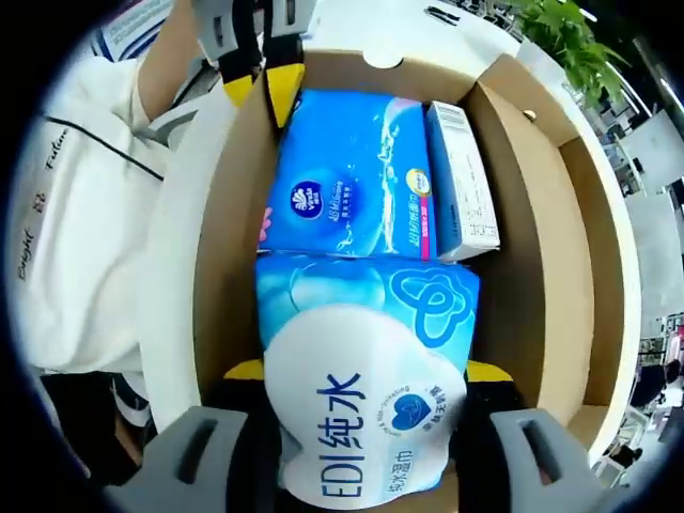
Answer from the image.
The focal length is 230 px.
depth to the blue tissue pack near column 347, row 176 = 11.5 cm
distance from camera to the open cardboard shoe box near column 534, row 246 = 9.3 cm
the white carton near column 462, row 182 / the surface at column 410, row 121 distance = 6.1 cm
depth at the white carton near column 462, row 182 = 12.0 cm
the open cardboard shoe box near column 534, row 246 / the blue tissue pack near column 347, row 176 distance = 10.8 cm
